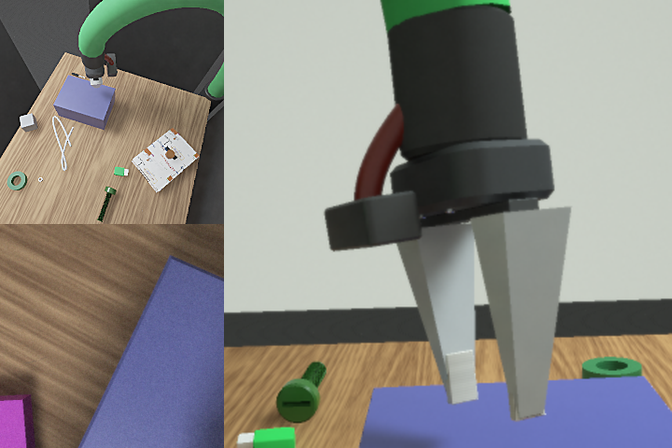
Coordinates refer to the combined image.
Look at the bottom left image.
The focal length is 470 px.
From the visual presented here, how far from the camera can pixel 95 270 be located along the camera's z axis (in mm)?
208

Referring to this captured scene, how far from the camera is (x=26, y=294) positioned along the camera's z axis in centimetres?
21.0

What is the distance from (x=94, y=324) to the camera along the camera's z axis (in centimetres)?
20.8

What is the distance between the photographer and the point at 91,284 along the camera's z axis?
20.8cm

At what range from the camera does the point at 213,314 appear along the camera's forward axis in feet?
0.37

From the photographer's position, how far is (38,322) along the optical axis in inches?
8.25

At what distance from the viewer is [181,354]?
0.11 m

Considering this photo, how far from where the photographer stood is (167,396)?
11.4cm

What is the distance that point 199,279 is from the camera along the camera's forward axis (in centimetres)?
11.3
